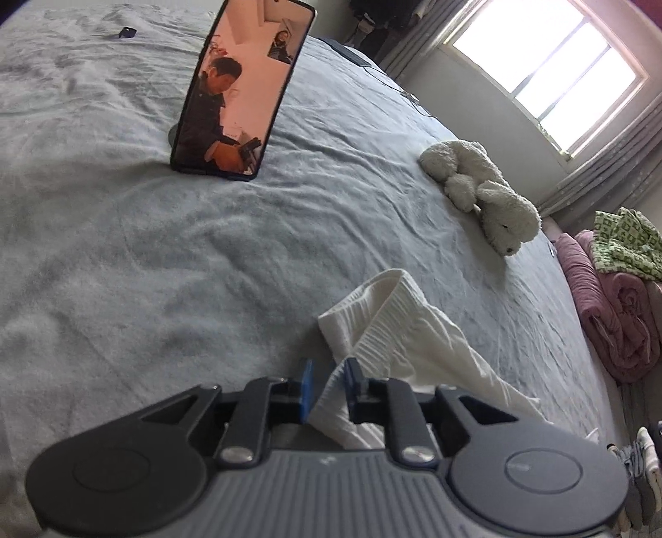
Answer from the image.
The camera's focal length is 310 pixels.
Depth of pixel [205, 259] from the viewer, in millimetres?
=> 170
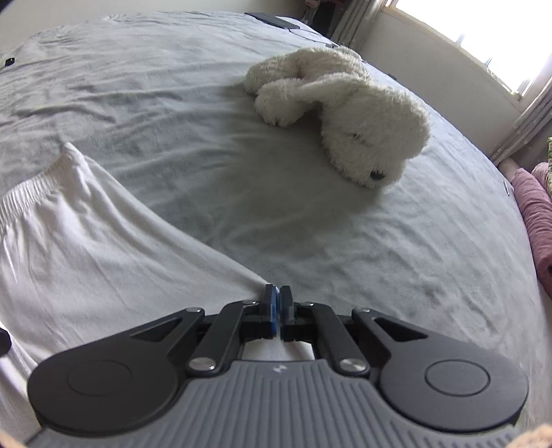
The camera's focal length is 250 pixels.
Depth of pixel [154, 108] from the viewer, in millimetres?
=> 238
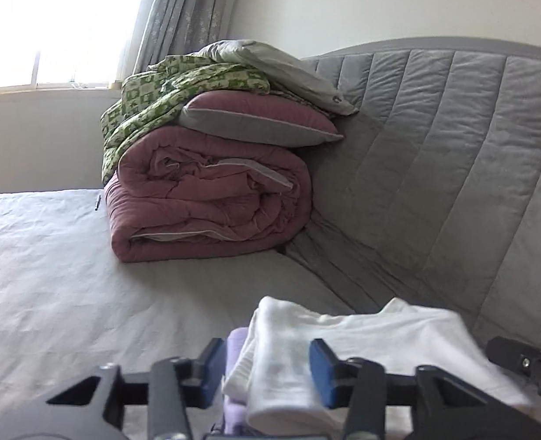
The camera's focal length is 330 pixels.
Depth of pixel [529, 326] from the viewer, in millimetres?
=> 354
